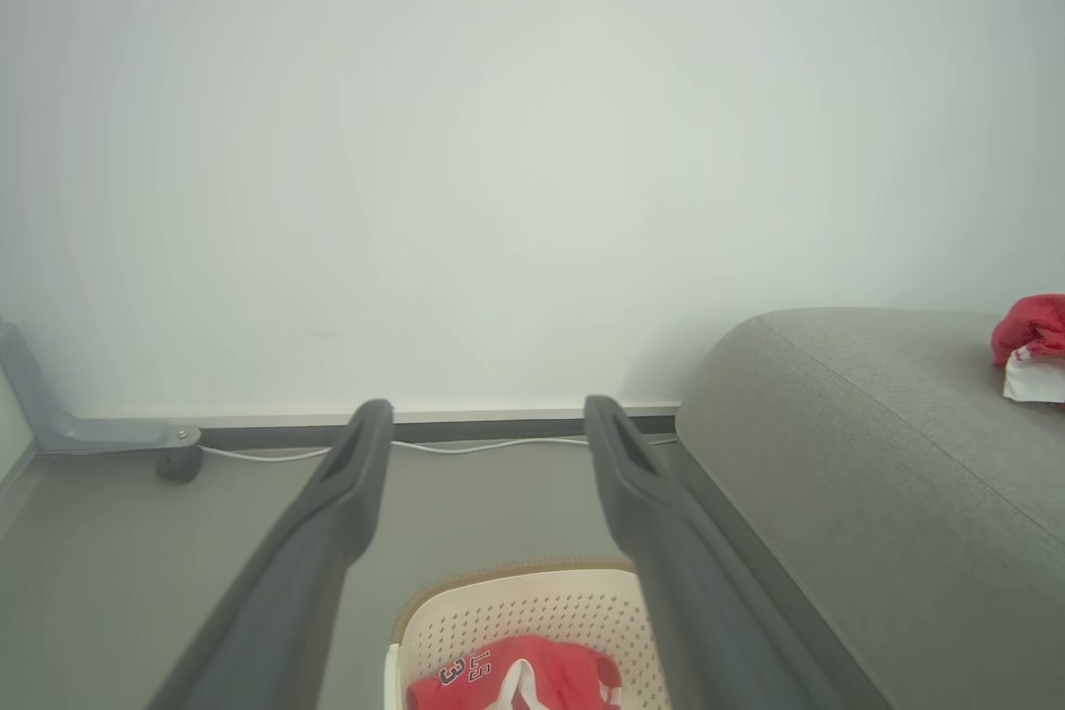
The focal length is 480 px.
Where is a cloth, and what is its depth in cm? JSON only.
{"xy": [525, 674], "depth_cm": 47.1}
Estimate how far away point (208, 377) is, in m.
0.71
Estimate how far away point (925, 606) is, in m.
0.42
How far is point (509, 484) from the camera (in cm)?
80.8
